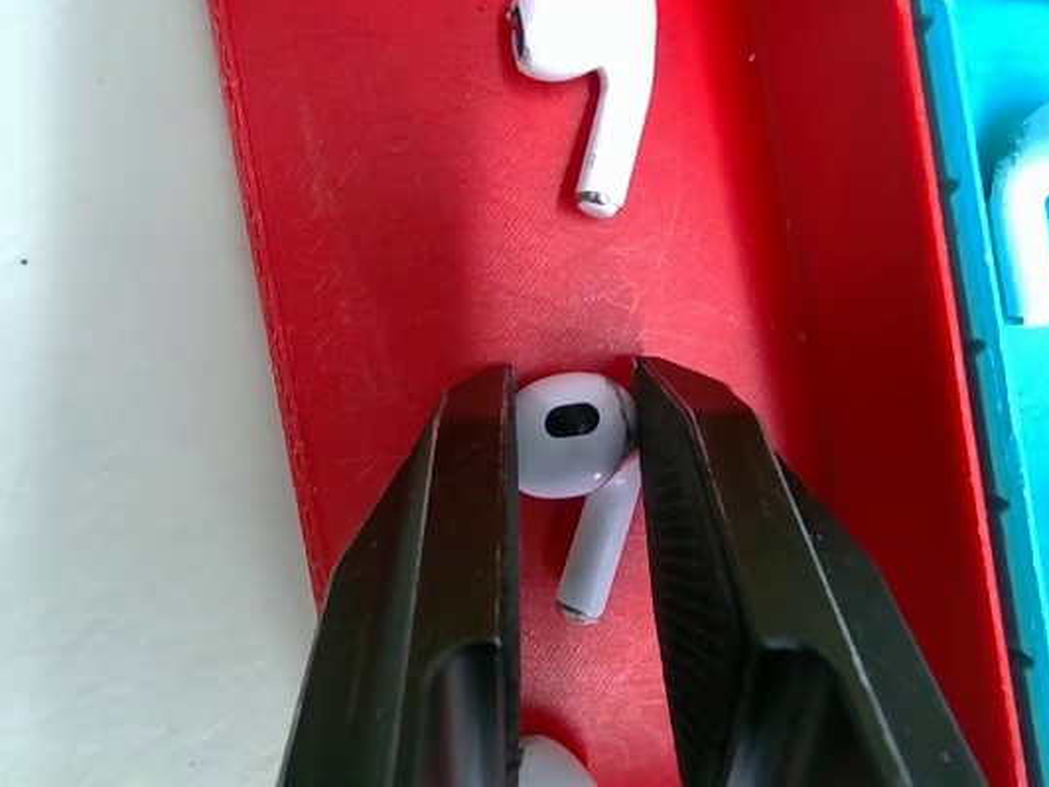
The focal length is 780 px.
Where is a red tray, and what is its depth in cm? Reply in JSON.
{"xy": [773, 255], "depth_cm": 11.4}
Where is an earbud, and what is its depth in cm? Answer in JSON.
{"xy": [584, 16], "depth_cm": 10.4}
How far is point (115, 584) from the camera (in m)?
0.108
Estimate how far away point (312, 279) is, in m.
0.108
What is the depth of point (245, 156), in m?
0.107
